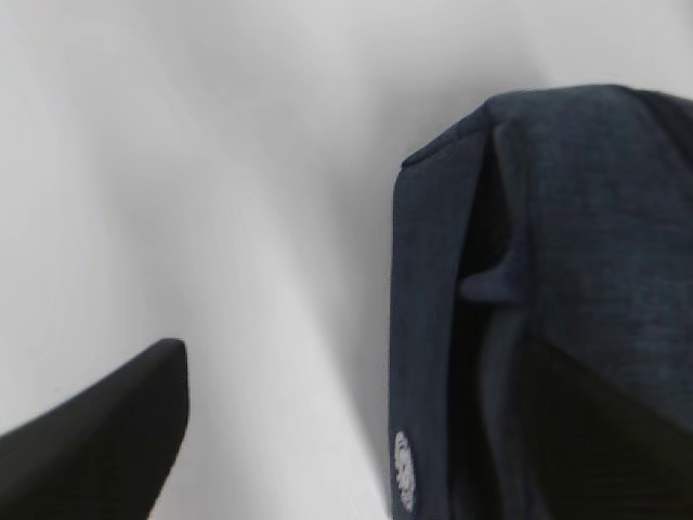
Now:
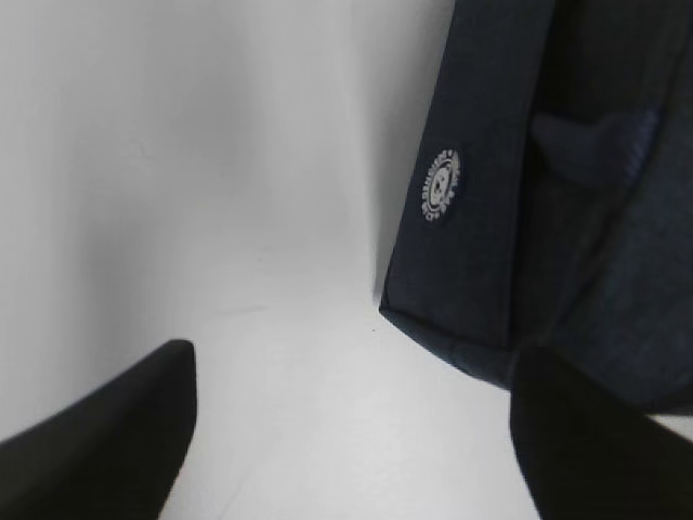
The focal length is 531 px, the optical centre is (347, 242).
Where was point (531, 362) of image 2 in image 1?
on the gripper
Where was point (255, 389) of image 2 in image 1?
out of view
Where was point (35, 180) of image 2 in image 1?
hidden
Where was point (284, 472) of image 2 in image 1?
out of view
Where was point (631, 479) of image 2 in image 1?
on the gripper
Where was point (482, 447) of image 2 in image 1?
out of view
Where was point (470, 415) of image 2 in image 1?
out of view
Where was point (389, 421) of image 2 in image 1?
out of view
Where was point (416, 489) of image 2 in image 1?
out of view
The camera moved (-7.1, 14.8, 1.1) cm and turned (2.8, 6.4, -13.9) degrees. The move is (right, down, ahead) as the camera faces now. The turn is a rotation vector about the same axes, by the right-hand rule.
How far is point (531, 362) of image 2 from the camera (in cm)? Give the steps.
In image 1: it moves with the camera, so can't triangulate
Estimated depth ≈ 11.0 cm
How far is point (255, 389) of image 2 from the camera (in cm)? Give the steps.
In image 1: out of view, so can't triangulate
Estimated depth ≈ 32.6 cm
